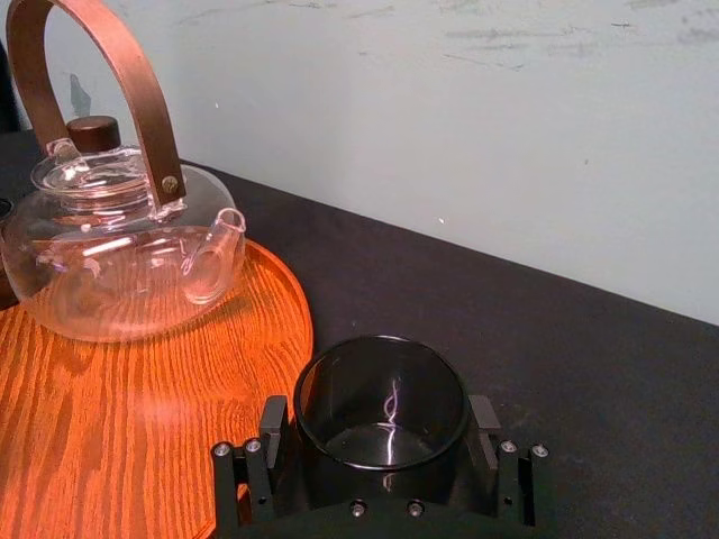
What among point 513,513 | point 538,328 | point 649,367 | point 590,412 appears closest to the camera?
point 513,513

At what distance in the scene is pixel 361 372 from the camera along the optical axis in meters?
0.196

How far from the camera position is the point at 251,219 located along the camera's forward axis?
1.432 ft

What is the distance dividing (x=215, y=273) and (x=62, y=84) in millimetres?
681

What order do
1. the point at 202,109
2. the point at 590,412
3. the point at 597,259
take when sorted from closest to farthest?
the point at 590,412 → the point at 597,259 → the point at 202,109

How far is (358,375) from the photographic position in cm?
19.6

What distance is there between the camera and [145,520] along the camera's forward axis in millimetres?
184

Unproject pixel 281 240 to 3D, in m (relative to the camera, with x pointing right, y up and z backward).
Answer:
(-0.072, 0.032, -0.398)

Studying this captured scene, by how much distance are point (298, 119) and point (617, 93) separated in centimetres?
28.1

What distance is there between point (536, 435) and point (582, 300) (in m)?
0.135

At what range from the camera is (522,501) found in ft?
0.465

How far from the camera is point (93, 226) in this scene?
0.807 feet

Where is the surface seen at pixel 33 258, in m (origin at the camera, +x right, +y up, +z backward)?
(-0.188, 0.010, -0.251)

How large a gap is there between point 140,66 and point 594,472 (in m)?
0.292

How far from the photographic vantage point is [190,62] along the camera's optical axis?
1.634ft

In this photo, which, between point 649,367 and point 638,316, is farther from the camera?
point 638,316

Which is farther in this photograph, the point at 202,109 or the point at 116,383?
the point at 202,109

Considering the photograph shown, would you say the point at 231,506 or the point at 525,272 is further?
the point at 525,272

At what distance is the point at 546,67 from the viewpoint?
29.2 centimetres

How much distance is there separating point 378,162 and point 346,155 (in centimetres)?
3.6

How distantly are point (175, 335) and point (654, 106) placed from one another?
33.1 centimetres

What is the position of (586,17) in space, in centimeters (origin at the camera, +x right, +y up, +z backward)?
(13.8, 15.9, -26.8)

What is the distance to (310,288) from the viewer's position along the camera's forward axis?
1.093 feet
